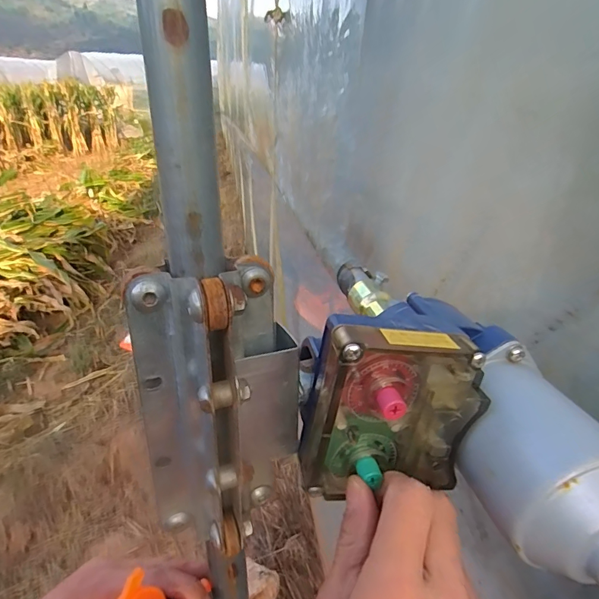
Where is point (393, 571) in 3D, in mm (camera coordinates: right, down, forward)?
(37, 106, 163)

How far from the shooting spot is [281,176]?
0.85 metres

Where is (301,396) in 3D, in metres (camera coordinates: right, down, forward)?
(0.001, 0.054, 0.232)

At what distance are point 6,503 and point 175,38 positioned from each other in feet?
6.97

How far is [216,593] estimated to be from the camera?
0.27m

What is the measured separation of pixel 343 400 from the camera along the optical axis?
0.20 m

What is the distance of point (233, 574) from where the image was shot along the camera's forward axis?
263mm

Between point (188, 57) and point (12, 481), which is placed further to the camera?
point (12, 481)

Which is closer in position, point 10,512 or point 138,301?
point 138,301

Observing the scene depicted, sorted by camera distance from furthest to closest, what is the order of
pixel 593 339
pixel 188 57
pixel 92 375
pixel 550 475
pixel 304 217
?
pixel 92 375 > pixel 304 217 > pixel 593 339 > pixel 550 475 > pixel 188 57

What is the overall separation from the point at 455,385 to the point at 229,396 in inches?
4.40

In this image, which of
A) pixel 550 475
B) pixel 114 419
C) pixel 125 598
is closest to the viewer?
pixel 550 475

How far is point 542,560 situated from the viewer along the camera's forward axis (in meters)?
0.17

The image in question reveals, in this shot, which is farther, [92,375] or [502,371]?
[92,375]

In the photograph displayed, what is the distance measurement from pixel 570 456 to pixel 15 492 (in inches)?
84.66

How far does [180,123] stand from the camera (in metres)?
0.16

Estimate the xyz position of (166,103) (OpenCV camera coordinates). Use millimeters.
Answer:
(-49, -72, 155)

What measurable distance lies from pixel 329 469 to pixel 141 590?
11.4cm

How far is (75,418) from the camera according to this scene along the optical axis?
2.22 meters

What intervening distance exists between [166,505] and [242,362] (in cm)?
10.4

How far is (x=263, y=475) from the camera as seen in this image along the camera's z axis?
0.26 m

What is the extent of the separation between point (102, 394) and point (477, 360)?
2549mm

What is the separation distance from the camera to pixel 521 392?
0.21 m
